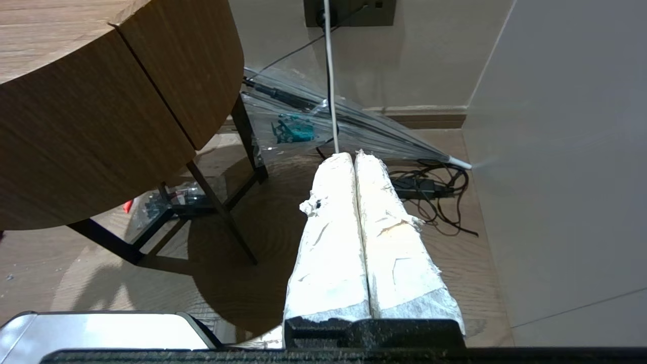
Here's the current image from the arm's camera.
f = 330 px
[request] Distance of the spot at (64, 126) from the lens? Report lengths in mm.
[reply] 244
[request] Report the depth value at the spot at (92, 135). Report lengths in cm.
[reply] 26.3
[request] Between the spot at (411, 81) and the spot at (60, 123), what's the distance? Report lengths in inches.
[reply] 27.5
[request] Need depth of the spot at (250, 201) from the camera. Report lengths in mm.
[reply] 817
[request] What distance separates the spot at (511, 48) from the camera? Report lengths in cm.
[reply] 61.1
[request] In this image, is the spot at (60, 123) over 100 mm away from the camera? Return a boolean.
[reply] true
